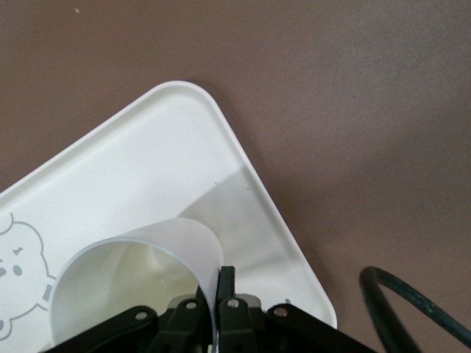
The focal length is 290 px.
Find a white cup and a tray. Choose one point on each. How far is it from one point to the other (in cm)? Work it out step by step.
White cup: pixel (157, 262), depth ≈ 20.1 cm
Tray: pixel (165, 159), depth ≈ 21.3 cm
Offset across the image ≈ 7.4 cm
Depth offset = 21.3 - 20.1 = 1.2 cm
Distance = sqrt(offset across the image^2 + depth offset^2) = sqrt(7.4^2 + 1.2^2) = 7.5 cm
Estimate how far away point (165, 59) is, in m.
0.208
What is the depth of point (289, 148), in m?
0.201
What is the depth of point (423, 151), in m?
0.188
